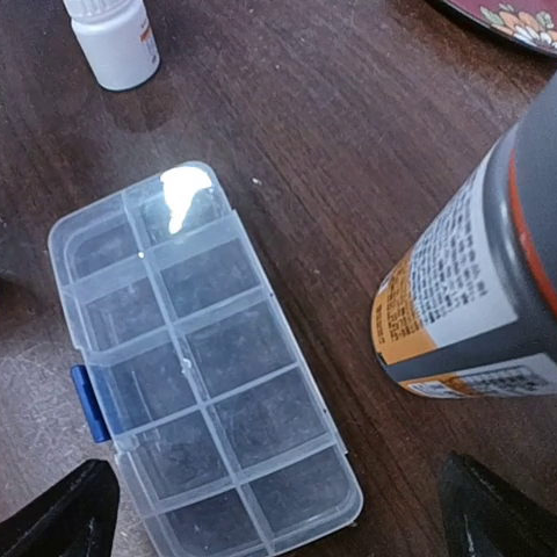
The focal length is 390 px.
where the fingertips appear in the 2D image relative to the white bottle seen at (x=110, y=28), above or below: below
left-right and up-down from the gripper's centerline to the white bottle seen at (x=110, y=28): left 6.7 centimeters; up 12.7 centimeters
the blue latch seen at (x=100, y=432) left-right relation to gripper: left
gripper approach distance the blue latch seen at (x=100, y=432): 1.7 centimeters
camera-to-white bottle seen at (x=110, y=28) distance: 12.9 centimeters
